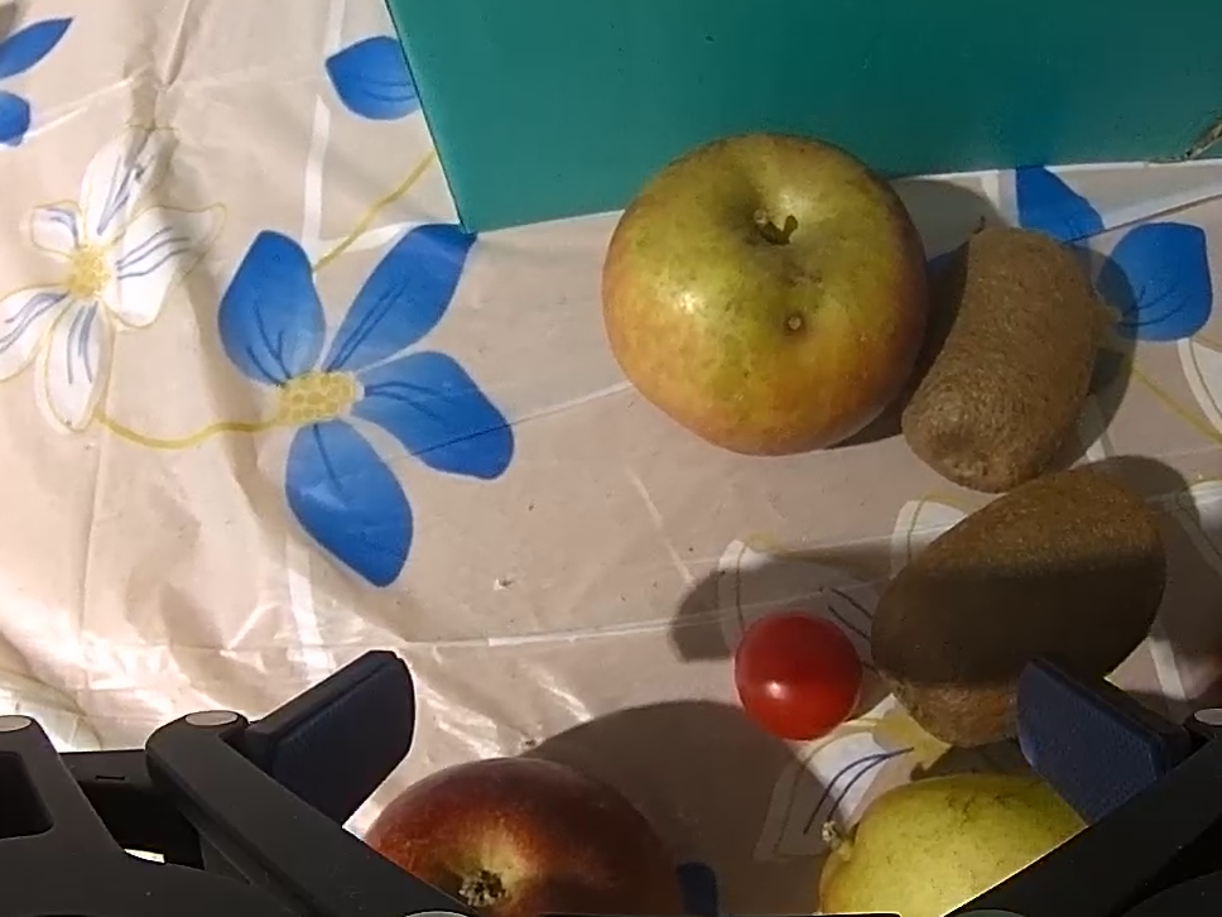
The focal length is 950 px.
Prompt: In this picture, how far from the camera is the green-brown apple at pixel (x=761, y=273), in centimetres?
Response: 18.1 centimetres

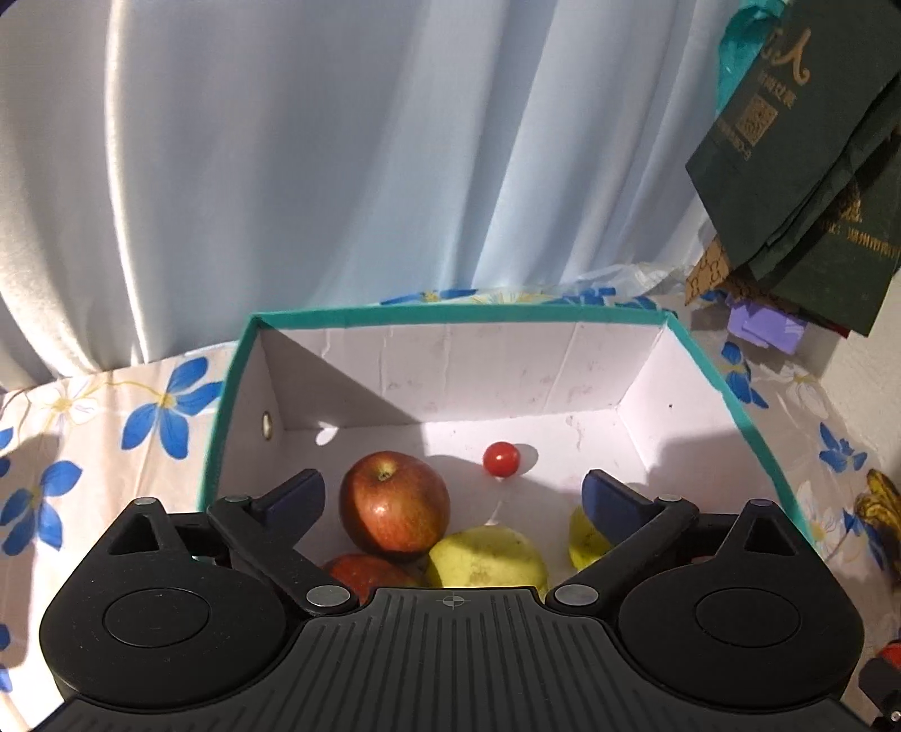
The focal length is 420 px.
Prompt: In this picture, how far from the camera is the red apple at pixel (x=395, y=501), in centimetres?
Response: 20.7 centimetres

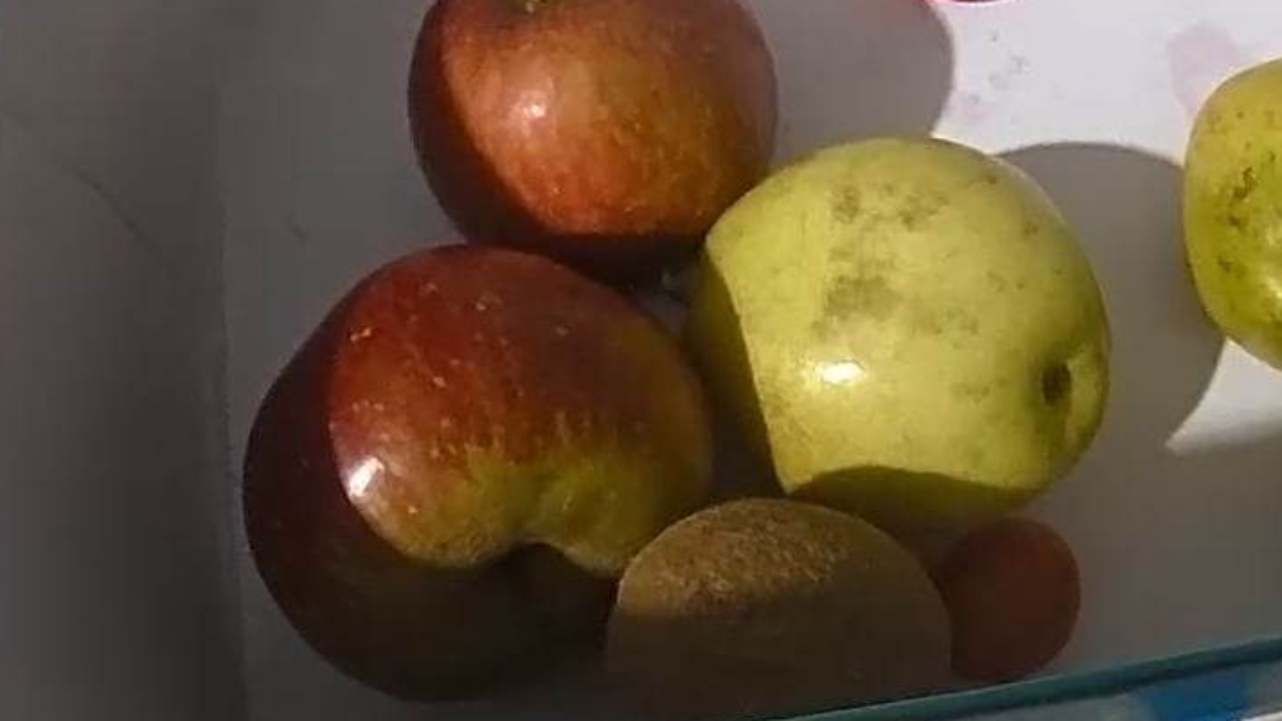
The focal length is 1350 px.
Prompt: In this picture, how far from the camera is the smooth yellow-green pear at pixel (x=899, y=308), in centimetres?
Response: 18.4 centimetres

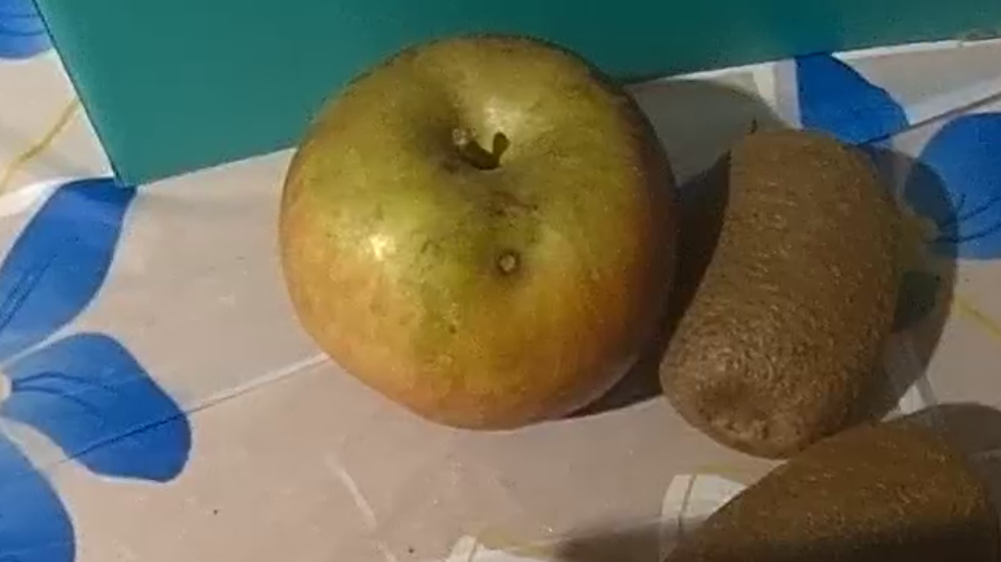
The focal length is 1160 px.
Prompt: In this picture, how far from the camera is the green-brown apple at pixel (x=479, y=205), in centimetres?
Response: 18.0 centimetres

